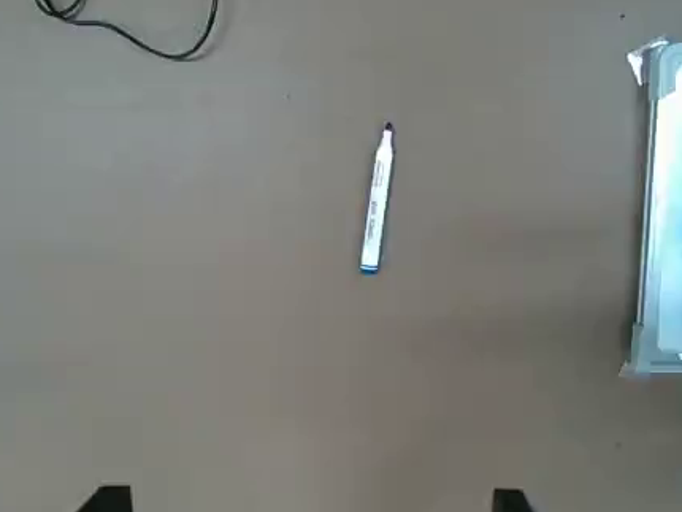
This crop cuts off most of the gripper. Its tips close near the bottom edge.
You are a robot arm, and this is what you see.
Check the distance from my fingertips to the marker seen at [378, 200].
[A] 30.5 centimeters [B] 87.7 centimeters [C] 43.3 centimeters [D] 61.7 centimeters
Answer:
[C]
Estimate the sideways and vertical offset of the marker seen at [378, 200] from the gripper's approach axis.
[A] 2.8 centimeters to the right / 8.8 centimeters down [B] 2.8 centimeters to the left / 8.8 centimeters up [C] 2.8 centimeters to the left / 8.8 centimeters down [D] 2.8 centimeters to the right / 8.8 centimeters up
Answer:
[D]
